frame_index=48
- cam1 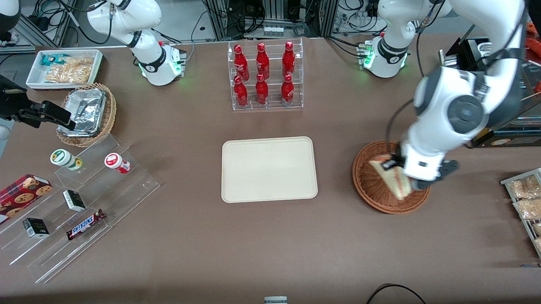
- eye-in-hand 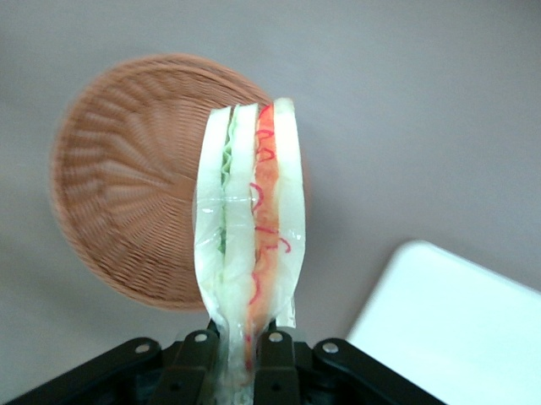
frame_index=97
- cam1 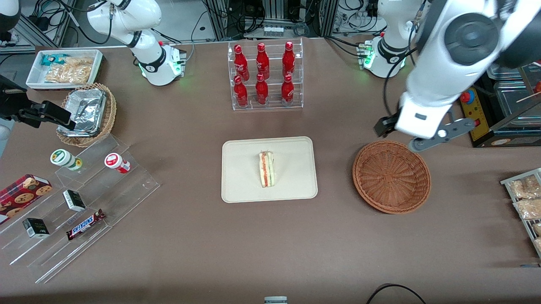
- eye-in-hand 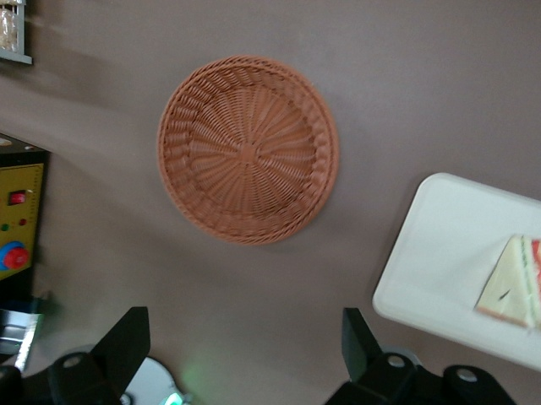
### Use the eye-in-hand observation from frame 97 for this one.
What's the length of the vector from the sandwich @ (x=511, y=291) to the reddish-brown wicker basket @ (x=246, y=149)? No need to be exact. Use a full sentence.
The segment joining the sandwich @ (x=511, y=291) and the reddish-brown wicker basket @ (x=246, y=149) has a length of 48 centimeters.

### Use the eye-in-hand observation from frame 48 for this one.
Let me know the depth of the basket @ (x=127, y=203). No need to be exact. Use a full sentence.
Looking through the camera, the basket @ (x=127, y=203) is about 42 centimeters away.

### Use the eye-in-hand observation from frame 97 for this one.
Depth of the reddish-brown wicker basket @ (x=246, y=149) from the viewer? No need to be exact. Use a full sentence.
The reddish-brown wicker basket @ (x=246, y=149) is at a depth of 55 centimeters.

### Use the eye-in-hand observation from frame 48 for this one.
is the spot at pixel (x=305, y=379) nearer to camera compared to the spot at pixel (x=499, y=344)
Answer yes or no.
Yes

